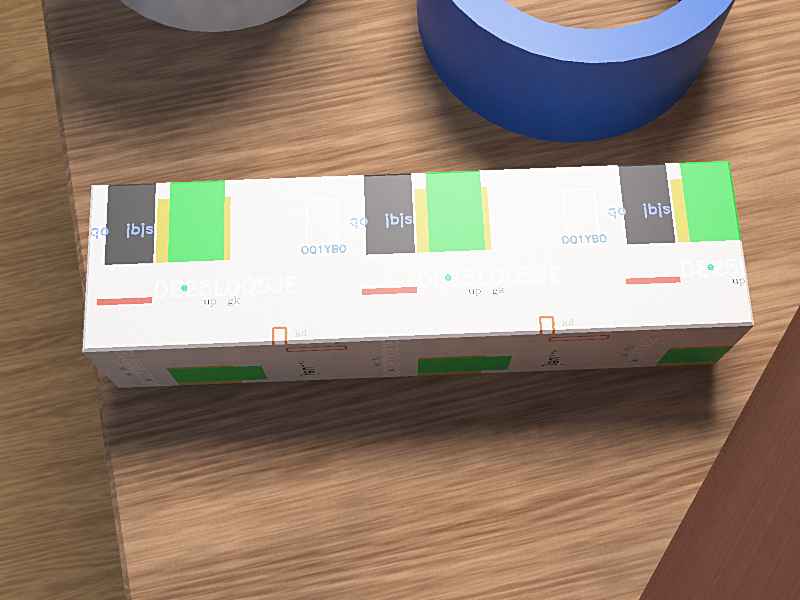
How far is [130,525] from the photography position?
1.018 ft

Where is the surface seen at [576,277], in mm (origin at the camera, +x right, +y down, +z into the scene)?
(47, -6, 291)

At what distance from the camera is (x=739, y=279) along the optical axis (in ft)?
0.954

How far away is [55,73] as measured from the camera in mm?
357

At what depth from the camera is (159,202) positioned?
299mm

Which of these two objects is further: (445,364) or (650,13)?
(650,13)

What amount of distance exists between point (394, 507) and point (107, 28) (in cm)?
18.2

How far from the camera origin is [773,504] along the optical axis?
0.706ft

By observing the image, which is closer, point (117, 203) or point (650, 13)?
point (117, 203)

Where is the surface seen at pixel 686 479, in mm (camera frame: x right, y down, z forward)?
(81, 51, 314)

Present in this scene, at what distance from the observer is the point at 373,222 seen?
297 millimetres

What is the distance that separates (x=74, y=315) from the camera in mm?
1128

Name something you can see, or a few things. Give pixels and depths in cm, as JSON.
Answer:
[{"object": "box", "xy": [414, 274], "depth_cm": 29.2}]

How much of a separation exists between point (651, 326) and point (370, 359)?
0.076 metres

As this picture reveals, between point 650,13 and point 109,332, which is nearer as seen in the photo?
point 109,332

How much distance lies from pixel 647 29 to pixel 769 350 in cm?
10.0

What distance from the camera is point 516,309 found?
0.947 feet

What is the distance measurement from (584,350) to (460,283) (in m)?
0.041
